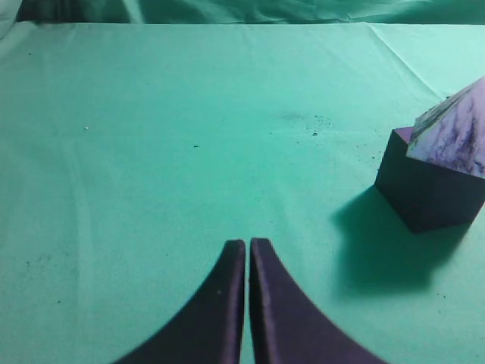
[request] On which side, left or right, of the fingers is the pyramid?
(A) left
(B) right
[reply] B
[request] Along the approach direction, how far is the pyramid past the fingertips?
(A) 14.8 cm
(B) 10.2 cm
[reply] A
